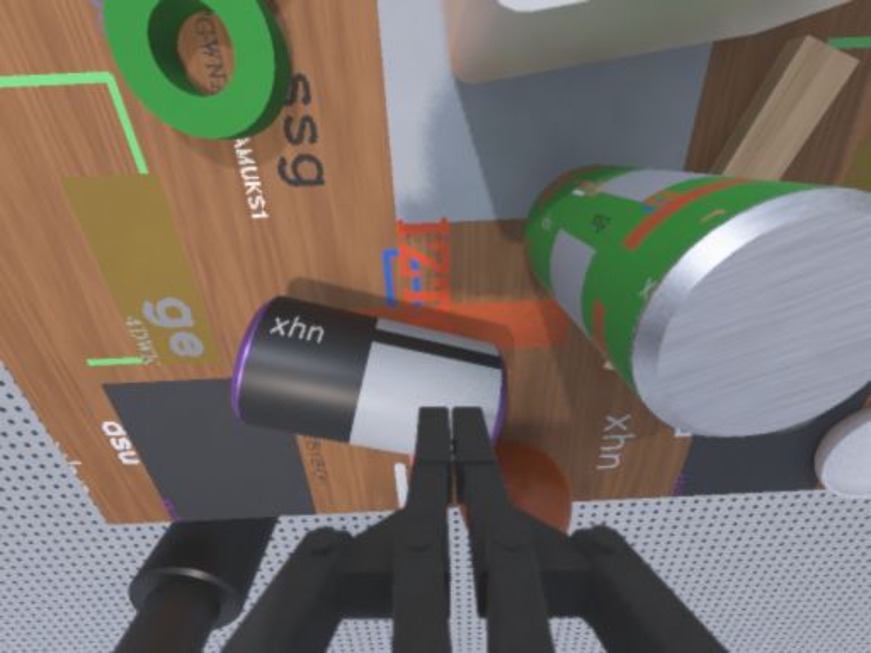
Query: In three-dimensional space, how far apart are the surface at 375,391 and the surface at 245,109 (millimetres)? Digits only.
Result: 129
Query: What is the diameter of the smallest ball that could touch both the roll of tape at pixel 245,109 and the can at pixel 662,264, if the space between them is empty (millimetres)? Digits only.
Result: 124
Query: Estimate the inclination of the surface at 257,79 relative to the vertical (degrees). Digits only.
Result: 90
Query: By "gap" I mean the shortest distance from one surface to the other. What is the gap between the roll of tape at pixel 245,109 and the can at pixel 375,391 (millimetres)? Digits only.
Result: 70
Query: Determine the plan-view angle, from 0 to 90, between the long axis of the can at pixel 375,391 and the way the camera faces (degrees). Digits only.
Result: 72
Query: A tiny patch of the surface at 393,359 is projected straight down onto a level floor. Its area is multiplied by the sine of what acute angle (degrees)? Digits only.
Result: 35
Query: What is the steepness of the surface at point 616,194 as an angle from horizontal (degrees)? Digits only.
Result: 90
